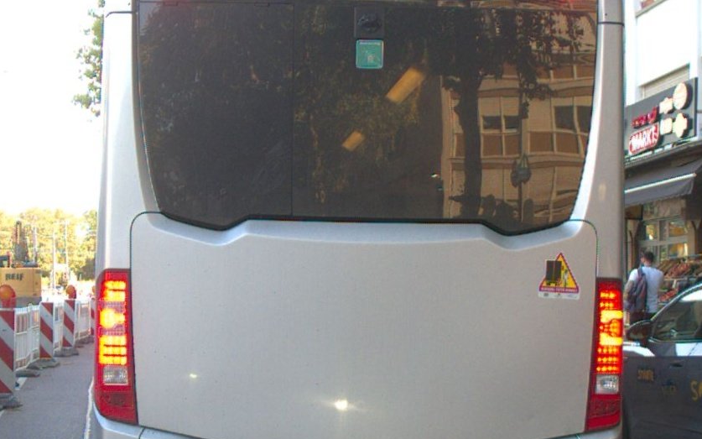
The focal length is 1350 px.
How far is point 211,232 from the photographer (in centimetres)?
618

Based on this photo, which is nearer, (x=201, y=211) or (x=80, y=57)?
(x=201, y=211)

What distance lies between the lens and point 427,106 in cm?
630

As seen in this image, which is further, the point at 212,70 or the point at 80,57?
the point at 80,57

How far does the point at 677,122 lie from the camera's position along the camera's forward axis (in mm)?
23195

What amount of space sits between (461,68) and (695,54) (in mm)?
22105

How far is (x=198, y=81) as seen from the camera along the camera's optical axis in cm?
618

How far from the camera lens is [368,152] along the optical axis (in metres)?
6.26

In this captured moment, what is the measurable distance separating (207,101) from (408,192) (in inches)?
39.3

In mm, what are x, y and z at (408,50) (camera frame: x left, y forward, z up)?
(-261, 6304, 737)

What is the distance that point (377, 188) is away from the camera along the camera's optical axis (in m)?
6.27

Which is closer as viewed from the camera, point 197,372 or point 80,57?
point 197,372

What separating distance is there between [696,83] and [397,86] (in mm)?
22129

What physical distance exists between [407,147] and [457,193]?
306mm

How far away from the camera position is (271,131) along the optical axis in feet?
20.4

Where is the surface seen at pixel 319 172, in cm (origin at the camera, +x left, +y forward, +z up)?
(15, 624, 21)

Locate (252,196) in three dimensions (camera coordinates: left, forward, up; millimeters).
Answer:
(456, 6201, 98)

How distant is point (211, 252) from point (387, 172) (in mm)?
878

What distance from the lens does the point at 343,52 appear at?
6.27 meters

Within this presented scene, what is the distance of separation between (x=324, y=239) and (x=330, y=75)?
28.1 inches

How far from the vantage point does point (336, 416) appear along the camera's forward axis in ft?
20.3
